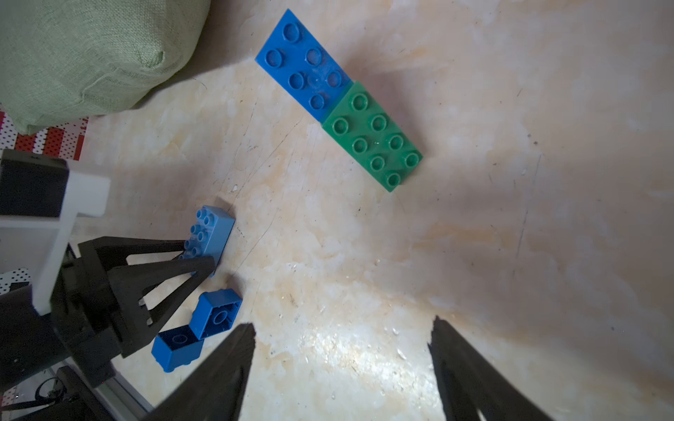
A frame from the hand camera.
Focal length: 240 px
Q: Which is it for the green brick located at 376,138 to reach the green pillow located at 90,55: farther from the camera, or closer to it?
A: farther
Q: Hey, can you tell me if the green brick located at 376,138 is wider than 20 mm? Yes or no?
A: yes
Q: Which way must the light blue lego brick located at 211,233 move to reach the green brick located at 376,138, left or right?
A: right
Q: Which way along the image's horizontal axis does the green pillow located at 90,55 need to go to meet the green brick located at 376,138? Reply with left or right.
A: right
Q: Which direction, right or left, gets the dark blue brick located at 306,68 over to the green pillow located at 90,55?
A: left
